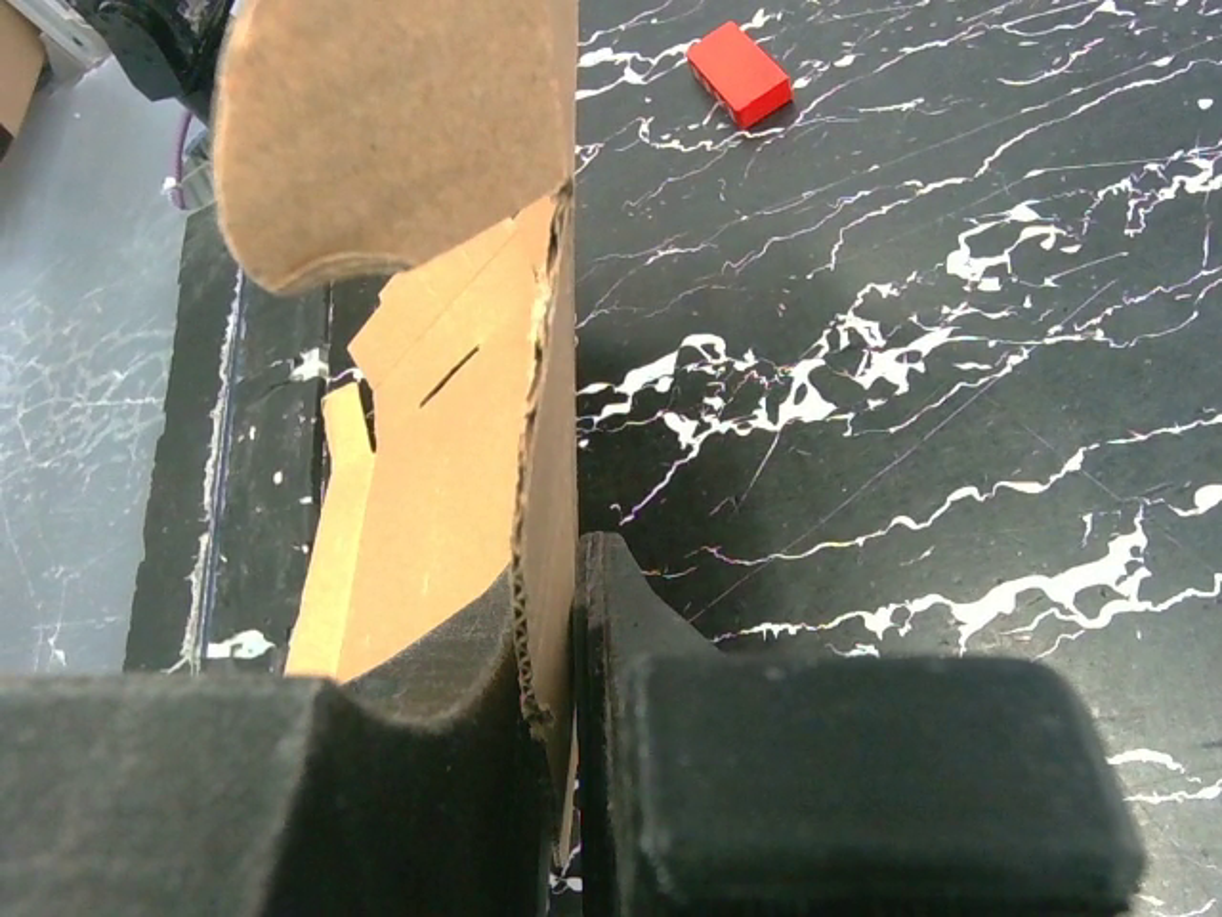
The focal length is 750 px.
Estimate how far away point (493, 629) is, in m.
0.093
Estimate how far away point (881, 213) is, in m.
0.317
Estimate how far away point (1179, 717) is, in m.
0.215
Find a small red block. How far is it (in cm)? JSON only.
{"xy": [732, 65], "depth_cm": 36.6}
